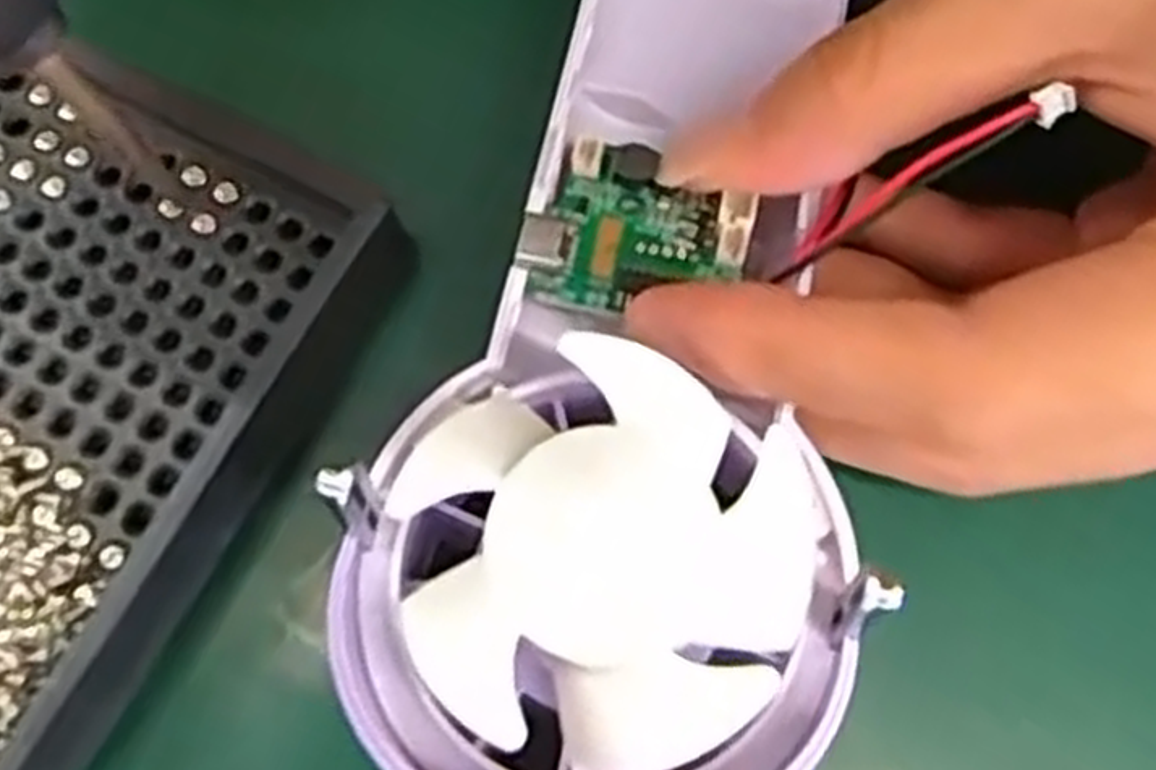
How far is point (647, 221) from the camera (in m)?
0.170
